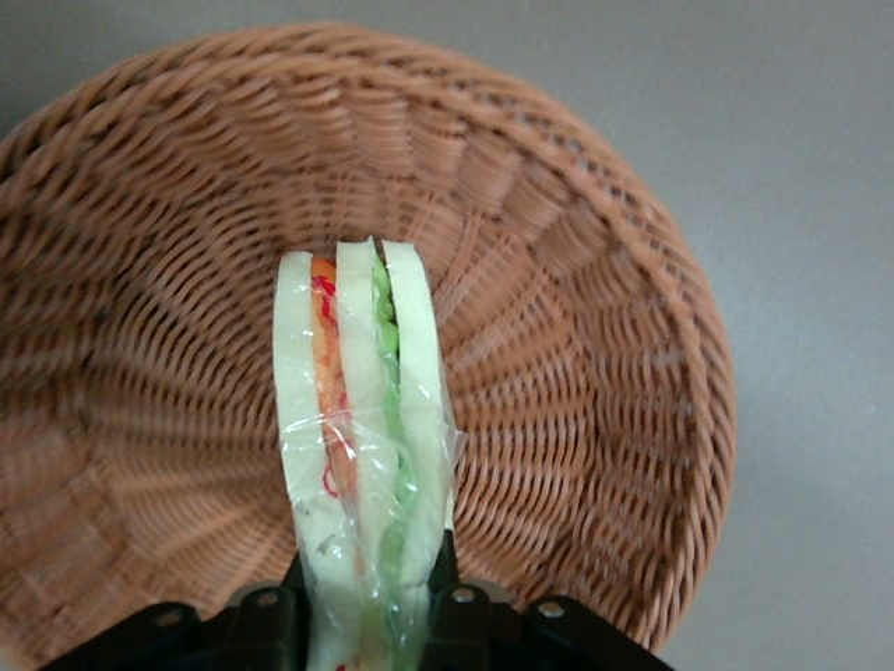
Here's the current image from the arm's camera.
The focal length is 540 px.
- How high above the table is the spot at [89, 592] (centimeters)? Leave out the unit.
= 2.9
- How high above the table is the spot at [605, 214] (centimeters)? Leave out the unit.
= 5.4
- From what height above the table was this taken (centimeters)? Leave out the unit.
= 23.1
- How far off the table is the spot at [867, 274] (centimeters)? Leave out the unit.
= 0.0
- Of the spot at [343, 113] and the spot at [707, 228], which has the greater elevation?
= spot at [343, 113]
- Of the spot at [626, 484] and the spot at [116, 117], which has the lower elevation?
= spot at [626, 484]
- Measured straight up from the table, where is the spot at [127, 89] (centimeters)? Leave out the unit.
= 5.4
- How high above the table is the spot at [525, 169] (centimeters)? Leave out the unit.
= 4.5
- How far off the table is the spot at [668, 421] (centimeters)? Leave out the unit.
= 4.6
